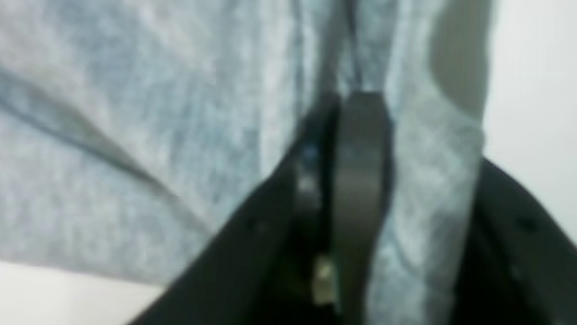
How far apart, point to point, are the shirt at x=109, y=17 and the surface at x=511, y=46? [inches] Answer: Looks like 3 in.
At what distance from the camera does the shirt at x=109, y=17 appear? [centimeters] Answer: I'd say 14 cm.
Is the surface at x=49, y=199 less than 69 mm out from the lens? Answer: no
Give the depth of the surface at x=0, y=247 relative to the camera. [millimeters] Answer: Its depth is about 154 mm.
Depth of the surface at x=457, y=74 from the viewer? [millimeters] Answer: That's 115 mm.
